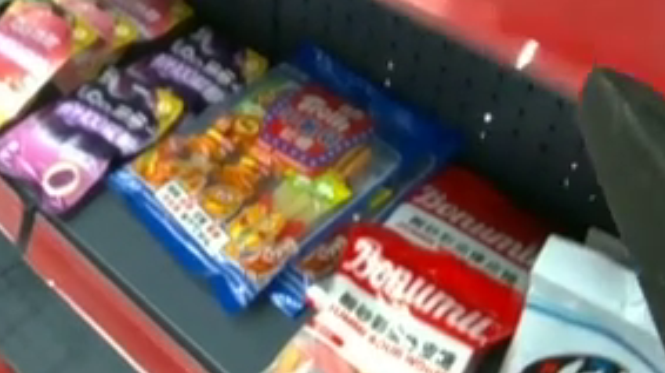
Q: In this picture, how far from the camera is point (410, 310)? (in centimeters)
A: 54 cm
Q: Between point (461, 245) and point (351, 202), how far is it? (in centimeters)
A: 9 cm
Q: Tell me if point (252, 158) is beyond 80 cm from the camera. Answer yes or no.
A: no
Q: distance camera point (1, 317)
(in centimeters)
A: 99 cm
